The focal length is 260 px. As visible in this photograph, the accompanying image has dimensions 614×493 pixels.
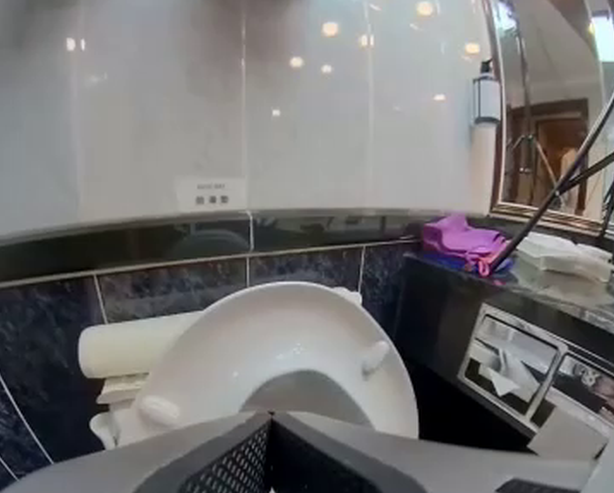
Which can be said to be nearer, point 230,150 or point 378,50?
point 230,150

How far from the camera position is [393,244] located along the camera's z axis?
21.47 inches

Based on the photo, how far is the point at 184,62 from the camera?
30.0cm

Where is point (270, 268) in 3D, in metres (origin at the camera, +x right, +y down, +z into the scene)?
(-0.060, 0.036, 0.422)

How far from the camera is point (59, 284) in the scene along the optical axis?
0.267 m

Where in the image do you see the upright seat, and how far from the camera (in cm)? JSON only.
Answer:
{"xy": [220, 351], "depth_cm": 19.8}

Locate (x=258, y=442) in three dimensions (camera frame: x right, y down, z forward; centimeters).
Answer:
(-1.7, 7.5, 8.1)

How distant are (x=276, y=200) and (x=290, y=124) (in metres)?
0.120

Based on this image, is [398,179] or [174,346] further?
[398,179]

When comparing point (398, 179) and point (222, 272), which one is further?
point (398, 179)

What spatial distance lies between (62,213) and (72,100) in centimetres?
15.4

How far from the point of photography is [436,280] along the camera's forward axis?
507 mm

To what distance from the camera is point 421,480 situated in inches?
1.98

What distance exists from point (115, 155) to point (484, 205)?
85.9 centimetres

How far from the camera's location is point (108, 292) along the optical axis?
30.6cm

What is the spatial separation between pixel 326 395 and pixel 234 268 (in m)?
0.247

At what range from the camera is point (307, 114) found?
0.401m

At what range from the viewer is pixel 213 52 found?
31.5 cm
